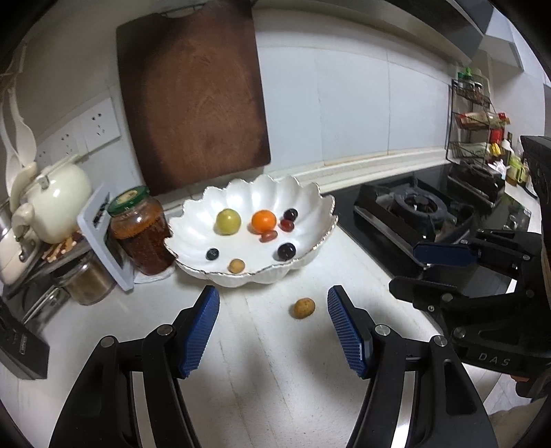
[request] If a flashlight at the small tan round fruit at [305, 307] were aimed straight at the sauce jar, which way across the photo would its beam point, right or left?
[reply] left
[request] Which way do you tap the sauce jar, left or right in this view, to close the gap between it and the small tan round fruit at [305, 307]?
[reply] right
[request] Suppose the image is cut down the middle and the two halves trade places. Would the wooden board at [190, 72] then sit in the right-hand half?
[reply] yes
